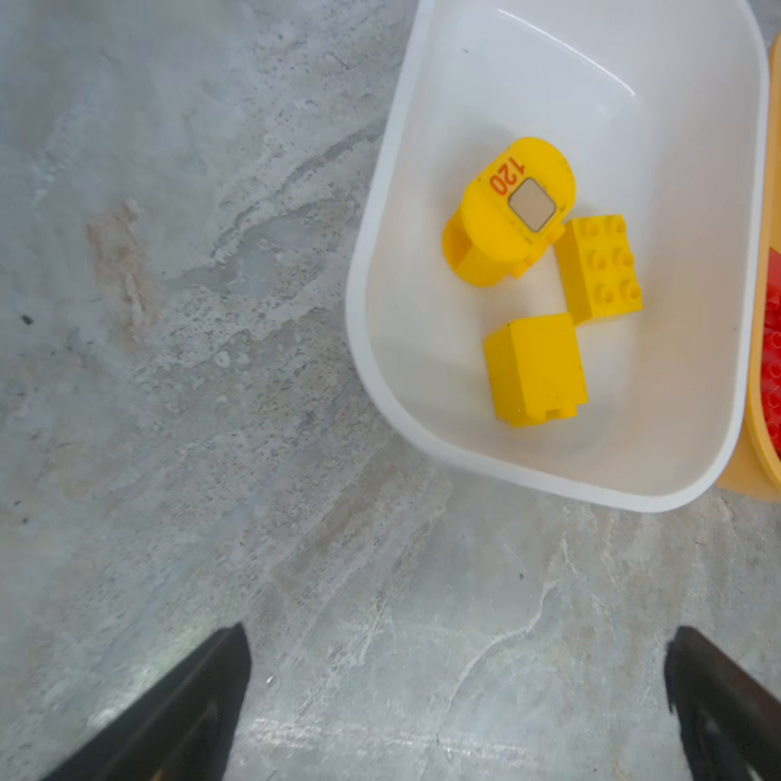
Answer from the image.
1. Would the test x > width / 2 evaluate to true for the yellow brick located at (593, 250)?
Yes
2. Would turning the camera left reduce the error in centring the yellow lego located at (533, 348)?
No
